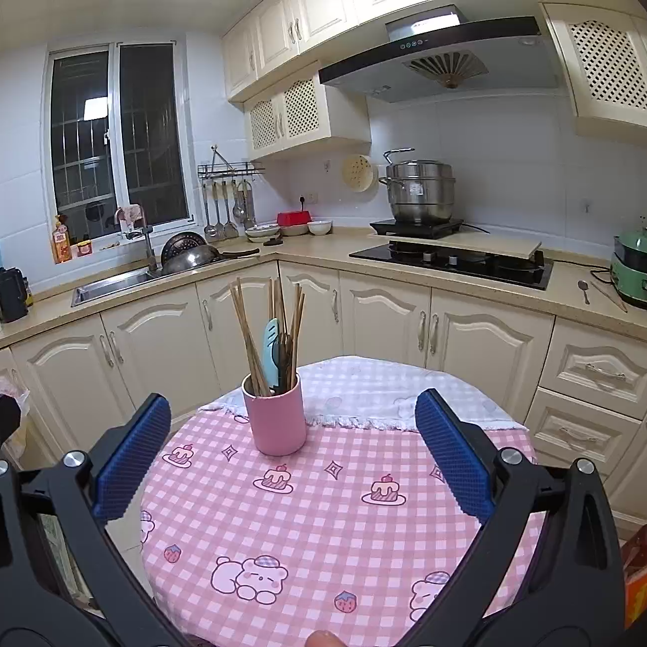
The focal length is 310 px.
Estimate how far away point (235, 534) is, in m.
0.282
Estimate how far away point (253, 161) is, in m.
1.833
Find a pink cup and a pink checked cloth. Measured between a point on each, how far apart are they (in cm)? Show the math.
Pink cup: pixel (278, 425), depth ≈ 38.7 cm
Pink checked cloth: pixel (245, 560), depth ≈ 24.7 cm
Gap across the image ≈ 12.4 cm
Depth gap = 38.7 - 24.7 = 14.0 cm
Distance = √(gap across the image² + depth gap²) = √(12.4² + 14.0²) = 18.7 cm
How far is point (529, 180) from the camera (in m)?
0.906
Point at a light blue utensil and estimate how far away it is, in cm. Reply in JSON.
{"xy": [270, 333], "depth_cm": 44.4}
